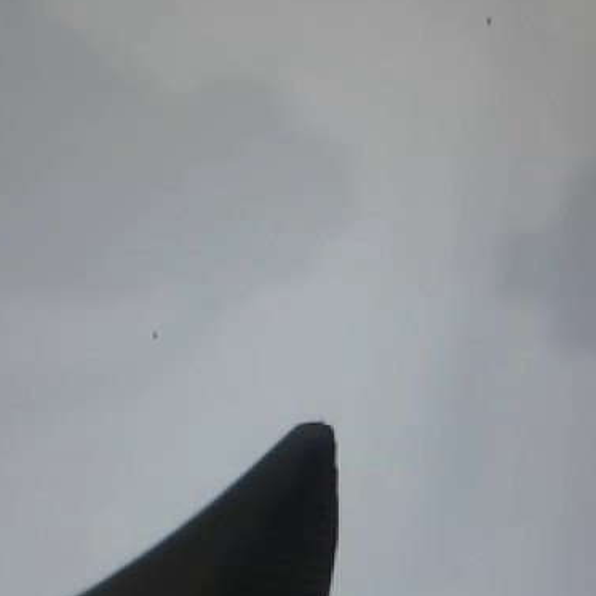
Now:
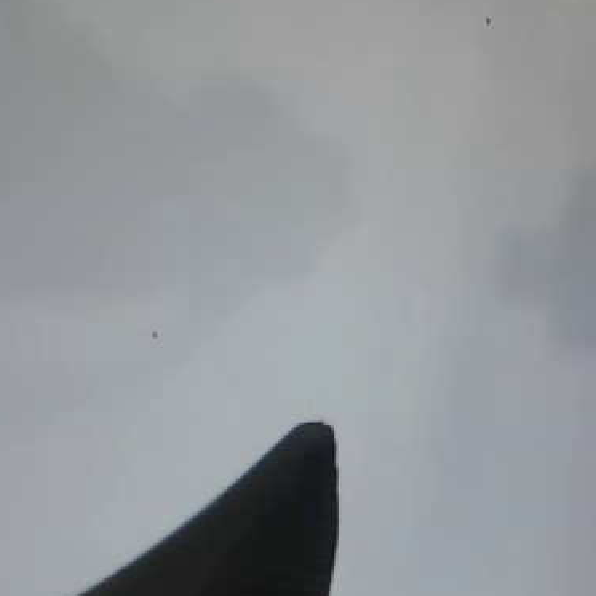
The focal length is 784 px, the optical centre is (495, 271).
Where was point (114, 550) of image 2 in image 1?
[114, 551]
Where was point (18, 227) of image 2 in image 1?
[18, 228]
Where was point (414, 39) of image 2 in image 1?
[415, 39]
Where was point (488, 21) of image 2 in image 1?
[488, 20]
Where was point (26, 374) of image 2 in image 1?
[26, 375]
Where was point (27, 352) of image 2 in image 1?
[27, 353]
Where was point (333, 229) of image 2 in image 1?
[333, 230]
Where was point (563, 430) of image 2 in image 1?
[563, 432]
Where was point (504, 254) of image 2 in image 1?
[504, 256]
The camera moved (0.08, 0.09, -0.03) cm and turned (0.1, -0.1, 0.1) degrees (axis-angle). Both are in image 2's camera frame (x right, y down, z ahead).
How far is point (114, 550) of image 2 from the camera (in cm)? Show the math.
Match in image 1: (114, 551)
Lens distortion: small
Without the rotation = (114, 551) rotated by (-0.1, 0.1, -0.1) degrees = (116, 553)
Disparity in y = 553 - 550 = 3 px, too small to triangulate
Depth ≈ 23.9 cm
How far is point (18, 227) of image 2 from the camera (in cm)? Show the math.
Match in image 1: (18, 228)
Lens distortion: too large to triangulate
Depth ≈ 24.7 cm
